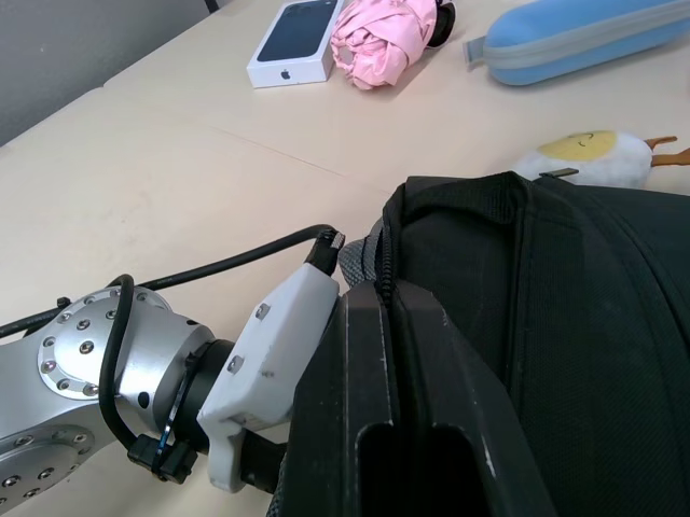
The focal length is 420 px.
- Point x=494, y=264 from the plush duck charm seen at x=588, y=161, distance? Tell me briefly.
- They're about 19.5 cm apart.
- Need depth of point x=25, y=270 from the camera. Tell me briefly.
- About 36.2 cm.
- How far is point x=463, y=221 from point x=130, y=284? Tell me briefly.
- ~14.8 cm
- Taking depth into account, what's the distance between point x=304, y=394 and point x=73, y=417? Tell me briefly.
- Somewhere around 15.3 cm.
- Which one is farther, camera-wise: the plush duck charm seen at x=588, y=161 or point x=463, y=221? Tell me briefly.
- The farther one is the plush duck charm seen at x=588, y=161.
